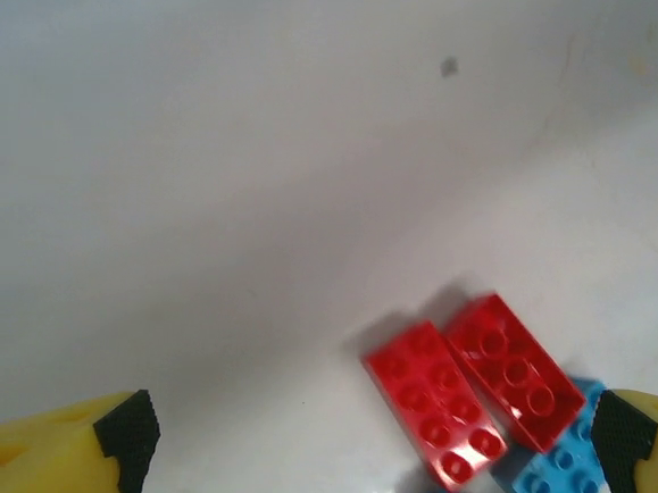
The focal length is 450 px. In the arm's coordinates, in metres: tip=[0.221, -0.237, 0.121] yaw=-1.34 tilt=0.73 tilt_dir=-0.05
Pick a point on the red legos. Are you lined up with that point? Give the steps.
Red legos: at (458, 408)
Going straight down, the gripper lands at: (312, 385)
Offset right in the image ≈ 0.057 m
Offset up in the image ≈ -0.009 m
Image right, in the arm's axes = (cos(yaw), sin(yaw)) = (cos(-1.34), sin(-1.34)) = (0.229, -0.973)
Image up, in the arm's axes = (-sin(yaw), cos(yaw)) = (0.973, 0.229)
Move = offset right × image right + offset up × image up = 0.057 × (0.229, -0.973) + (-0.009) × (0.973, 0.229) = (0.004, -0.058) m
Goal = tip + move = (0.221, -0.237) + (0.004, -0.058) = (0.225, -0.295) m
Distance to move = √(0.004² + (-0.058)²) = 0.058 m
Lined up (within 0.02 m)? 0.058 ≥ 0.02, so no
